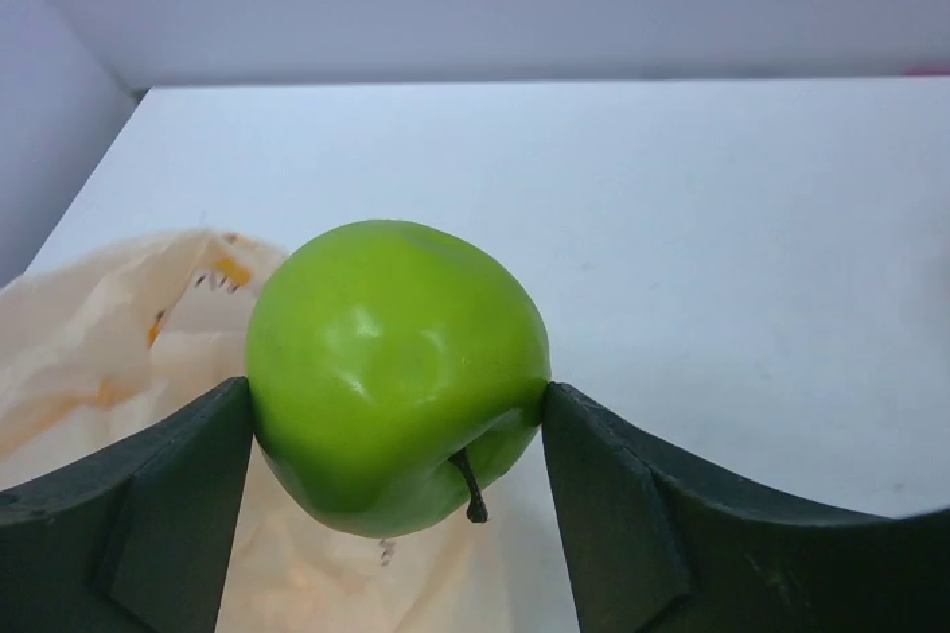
the glossy green plastic apple span across: 7.0cm.
nearest pick (the glossy green plastic apple, the bag): The glossy green plastic apple.
